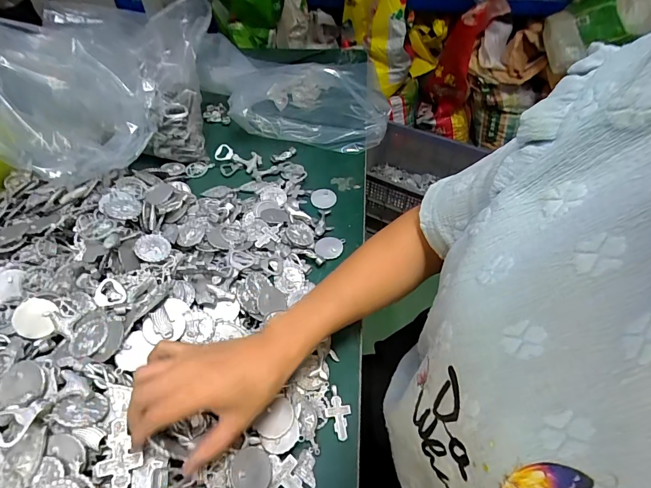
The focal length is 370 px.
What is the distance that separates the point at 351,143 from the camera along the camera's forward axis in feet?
2.087

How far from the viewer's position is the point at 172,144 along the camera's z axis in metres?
0.590

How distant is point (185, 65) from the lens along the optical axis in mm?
589

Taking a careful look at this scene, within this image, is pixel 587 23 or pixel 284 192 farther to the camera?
pixel 587 23

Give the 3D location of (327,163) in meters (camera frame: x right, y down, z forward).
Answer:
(0.003, -0.133, 0.619)

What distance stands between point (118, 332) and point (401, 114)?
1.668m

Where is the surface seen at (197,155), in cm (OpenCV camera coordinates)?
(-20.9, -14.5, 61.1)

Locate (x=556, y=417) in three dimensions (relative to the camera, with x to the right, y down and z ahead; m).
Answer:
(0.116, 0.088, 0.189)

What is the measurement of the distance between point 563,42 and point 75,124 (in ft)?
5.441

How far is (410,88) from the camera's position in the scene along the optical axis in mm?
1773

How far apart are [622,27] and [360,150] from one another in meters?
1.468

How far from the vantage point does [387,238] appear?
1.279 feet

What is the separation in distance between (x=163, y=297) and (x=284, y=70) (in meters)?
0.586

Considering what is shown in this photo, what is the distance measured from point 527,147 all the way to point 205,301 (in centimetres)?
32.4

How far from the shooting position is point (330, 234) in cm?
51.5

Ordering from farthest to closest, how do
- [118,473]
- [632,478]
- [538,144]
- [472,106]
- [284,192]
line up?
[472,106], [284,192], [118,473], [538,144], [632,478]

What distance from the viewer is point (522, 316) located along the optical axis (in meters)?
0.217

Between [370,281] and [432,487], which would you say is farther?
[370,281]

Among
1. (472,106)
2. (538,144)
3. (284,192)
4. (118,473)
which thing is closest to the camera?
(538,144)

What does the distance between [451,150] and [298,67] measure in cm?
99.8

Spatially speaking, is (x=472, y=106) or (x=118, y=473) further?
(x=472, y=106)

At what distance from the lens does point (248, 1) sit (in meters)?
1.462

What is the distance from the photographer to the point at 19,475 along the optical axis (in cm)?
27.3
